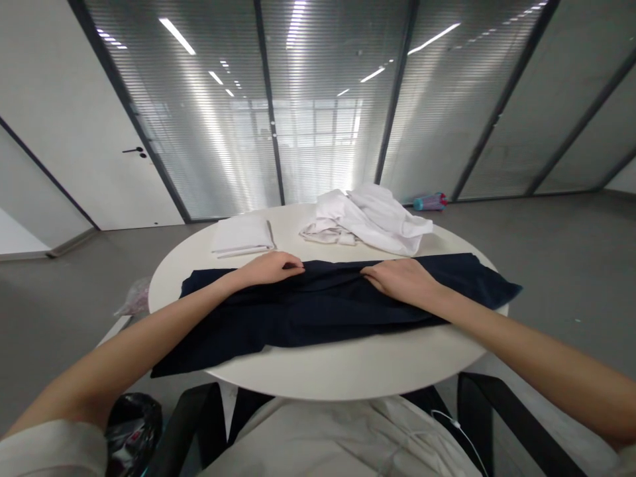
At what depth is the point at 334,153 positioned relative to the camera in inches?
265.83

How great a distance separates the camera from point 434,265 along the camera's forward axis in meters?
0.464

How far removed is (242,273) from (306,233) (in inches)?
11.91

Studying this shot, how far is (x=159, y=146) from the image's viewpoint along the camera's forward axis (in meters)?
1.780

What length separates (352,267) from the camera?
1.537 feet

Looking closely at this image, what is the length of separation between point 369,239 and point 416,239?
0.352 ft

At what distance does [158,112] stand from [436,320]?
8.062ft

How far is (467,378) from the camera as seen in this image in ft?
1.427

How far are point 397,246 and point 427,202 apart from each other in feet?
7.783

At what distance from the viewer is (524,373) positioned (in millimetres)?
262

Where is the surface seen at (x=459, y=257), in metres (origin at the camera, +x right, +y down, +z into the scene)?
(0.321, 0.057, 0.505)

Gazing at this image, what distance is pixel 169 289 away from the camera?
41.6 centimetres

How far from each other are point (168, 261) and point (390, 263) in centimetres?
51.3

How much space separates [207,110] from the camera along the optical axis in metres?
3.026

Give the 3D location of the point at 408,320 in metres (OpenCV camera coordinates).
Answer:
(0.132, 0.161, 0.321)

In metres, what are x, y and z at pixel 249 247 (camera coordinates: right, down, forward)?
(-0.180, 0.030, 0.536)

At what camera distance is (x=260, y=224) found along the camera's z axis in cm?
64.4

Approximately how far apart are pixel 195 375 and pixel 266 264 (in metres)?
0.310
